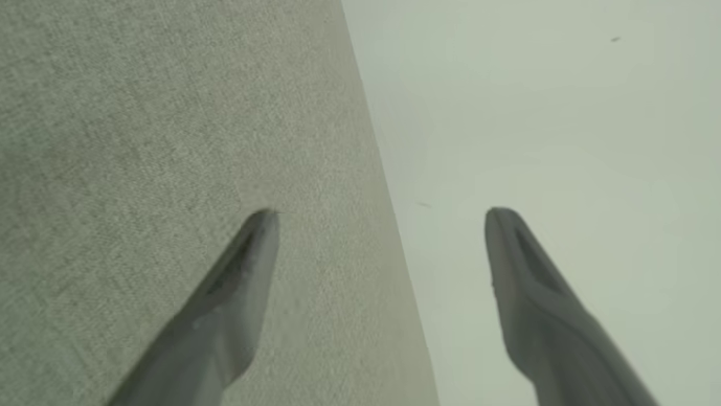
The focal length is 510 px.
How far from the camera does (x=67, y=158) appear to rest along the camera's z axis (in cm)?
14.5

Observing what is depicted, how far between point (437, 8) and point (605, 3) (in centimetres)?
17.6

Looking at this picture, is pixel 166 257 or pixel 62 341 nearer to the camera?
pixel 62 341

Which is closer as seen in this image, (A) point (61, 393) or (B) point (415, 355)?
(A) point (61, 393)

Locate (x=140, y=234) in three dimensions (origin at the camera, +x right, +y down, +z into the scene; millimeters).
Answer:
(-71, 10, 167)

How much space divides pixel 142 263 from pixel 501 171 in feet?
1.783

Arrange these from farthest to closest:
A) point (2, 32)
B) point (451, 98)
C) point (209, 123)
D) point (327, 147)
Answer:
point (451, 98), point (327, 147), point (209, 123), point (2, 32)

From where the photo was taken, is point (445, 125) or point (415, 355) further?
point (445, 125)

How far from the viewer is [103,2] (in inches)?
6.30

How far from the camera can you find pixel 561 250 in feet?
2.246

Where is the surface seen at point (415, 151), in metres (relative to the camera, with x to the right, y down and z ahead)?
(0.071, -0.067, 0.653)

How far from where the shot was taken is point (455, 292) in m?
0.756

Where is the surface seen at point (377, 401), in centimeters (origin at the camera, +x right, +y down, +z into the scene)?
(1.2, 14.1, 35.9)

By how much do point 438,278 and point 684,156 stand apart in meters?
0.354

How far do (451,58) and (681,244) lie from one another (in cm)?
38.7

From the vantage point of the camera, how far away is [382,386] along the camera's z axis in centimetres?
37.1

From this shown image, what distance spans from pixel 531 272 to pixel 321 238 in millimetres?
206

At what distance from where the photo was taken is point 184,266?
0.606 ft

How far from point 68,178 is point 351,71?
27.4cm

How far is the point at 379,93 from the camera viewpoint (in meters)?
0.621

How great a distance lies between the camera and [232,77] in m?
0.220

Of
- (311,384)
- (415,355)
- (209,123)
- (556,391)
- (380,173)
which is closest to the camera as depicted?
(556,391)

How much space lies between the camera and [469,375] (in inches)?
32.91
